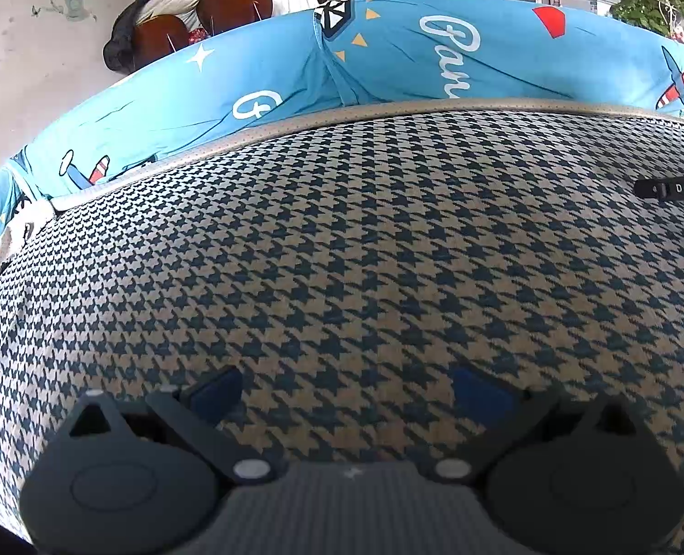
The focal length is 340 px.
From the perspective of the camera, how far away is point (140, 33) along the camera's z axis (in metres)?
1.07

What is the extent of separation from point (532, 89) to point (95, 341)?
60.6 centimetres

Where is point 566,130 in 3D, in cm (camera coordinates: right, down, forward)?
(27.1, -18.3, 31.9)

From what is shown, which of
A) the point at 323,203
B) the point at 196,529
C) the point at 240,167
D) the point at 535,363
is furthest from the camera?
the point at 240,167

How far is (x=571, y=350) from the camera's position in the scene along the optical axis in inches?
5.98

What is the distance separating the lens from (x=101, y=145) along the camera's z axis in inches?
18.37

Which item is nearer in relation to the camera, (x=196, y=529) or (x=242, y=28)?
(x=196, y=529)

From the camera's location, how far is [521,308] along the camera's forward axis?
18.0cm

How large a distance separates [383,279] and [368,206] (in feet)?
0.27

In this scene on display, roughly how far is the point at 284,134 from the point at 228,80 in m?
0.13

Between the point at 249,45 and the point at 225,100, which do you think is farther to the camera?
the point at 225,100

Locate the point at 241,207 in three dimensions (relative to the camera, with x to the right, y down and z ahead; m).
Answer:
(-0.098, -0.069, 0.316)

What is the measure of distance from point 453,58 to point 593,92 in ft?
0.78

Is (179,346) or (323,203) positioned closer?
(179,346)

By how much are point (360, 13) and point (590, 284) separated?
43.5 cm

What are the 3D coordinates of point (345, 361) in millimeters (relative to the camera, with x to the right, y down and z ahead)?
(2, 46, 181)

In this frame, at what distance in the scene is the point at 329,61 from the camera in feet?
1.29

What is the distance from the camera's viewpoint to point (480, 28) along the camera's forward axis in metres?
0.35

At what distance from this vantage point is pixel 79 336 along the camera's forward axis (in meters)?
0.24

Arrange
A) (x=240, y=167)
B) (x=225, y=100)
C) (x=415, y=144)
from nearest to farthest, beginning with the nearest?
1. (x=415, y=144)
2. (x=240, y=167)
3. (x=225, y=100)

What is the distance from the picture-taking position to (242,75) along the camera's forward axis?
0.41m

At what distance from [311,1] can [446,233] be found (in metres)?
1.92

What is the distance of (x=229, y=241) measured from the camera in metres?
0.28
